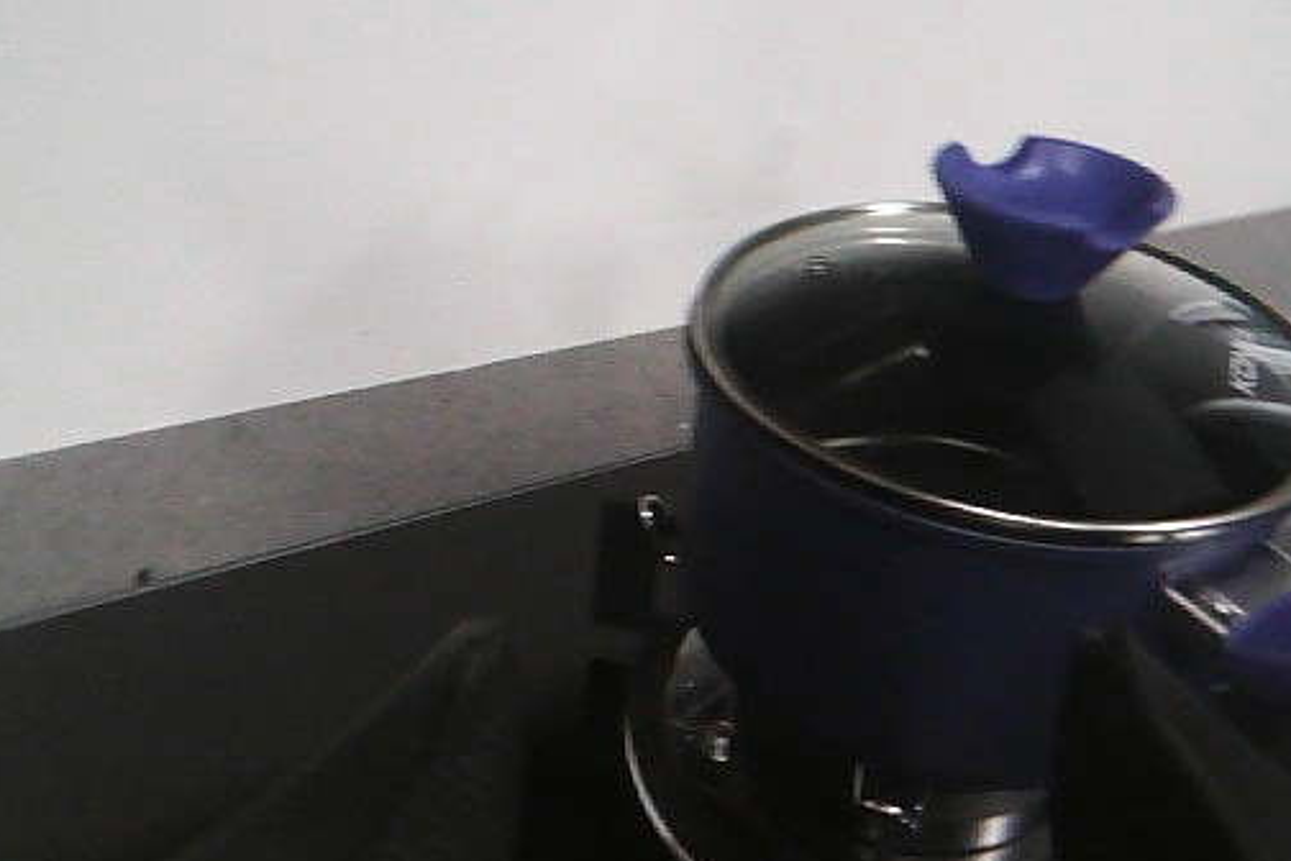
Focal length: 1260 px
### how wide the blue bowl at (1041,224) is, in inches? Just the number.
1.9

